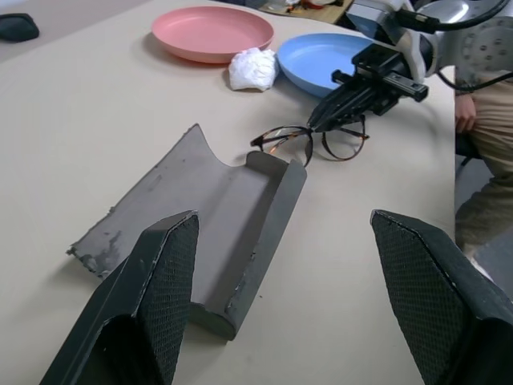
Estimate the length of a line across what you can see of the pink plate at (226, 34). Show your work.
Physical size ≈ 19.0 cm
Endpoints: (154, 34), (272, 34)
Apparent size = 272 − 154 = 118 px
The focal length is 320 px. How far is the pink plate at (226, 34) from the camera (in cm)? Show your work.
Distance = focal length × physical size ÷ apparent size = 320 × 19.0 ÷ 118 = 51.5 cm
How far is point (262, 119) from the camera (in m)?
0.38
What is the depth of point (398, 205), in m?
0.29
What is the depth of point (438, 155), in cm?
35.1
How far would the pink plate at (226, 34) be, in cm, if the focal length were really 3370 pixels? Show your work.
Distance = focal length × physical size ÷ apparent size = 3370 × 19.0 ÷ 118 = 542.6 cm
